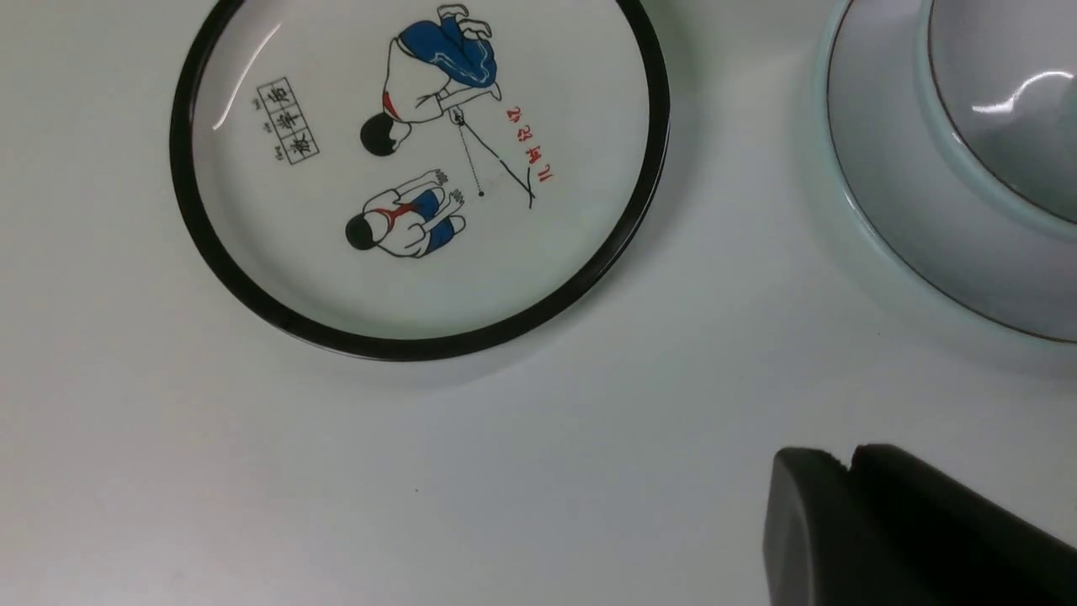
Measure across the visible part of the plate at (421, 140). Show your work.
Physical span ≈ 18.0 cm
Edges: (173, 180), (658, 180)
Apparent span = 658 - 173 = 485 px
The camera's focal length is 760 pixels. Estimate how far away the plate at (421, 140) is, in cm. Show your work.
Distance = focal length * physical span / apparent span = 760 * 18.0 / 485 = 28.2 cm
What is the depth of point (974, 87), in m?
0.289
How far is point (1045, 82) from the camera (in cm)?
27.9
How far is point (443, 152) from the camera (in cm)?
30.0
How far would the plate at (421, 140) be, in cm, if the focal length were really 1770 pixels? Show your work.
Distance = focal length * physical span / apparent span = 1770 * 18.0 / 485 = 65.7 cm
